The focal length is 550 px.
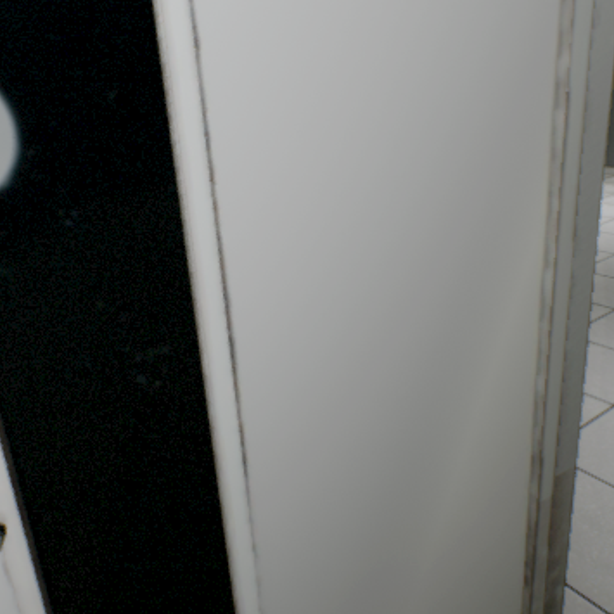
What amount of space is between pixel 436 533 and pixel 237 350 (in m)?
0.50

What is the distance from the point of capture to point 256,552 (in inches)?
33.0

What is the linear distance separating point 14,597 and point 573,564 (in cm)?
165

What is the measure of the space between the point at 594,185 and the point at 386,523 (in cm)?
67

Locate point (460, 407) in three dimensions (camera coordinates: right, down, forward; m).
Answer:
(0.23, 0.15, 0.89)

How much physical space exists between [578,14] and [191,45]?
0.58m

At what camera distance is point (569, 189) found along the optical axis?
2.99ft

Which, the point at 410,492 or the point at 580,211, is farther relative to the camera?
the point at 580,211

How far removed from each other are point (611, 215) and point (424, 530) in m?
5.33

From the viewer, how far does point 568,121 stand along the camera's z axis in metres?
0.86

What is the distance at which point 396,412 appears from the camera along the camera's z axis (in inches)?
33.4

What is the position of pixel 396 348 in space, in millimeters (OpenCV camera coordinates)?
(121, 55, 810)

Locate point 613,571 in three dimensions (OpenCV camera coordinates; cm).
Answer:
(87, 76, 180)

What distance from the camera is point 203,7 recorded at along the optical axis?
56 cm

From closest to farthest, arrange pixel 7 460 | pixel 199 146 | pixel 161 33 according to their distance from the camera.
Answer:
pixel 161 33
pixel 199 146
pixel 7 460

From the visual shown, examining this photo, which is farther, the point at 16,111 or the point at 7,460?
the point at 7,460

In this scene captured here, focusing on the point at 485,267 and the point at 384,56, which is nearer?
the point at 384,56

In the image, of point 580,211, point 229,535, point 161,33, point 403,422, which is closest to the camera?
point 161,33

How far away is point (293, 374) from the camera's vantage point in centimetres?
76

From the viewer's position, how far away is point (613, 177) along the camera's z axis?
7035 millimetres

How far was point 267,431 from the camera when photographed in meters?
0.77

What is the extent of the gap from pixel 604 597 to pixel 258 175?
1679mm

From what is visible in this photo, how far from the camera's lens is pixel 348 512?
0.88 meters
